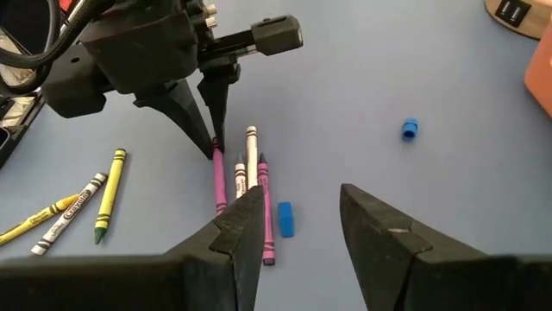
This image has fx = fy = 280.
* **forward distance from the fingertips along the gripper's axis to the purple crayon at (271, 260):** 5.6 cm.
* **the purple crayon at (271, 260) side relative to gripper (left/right):** Left.
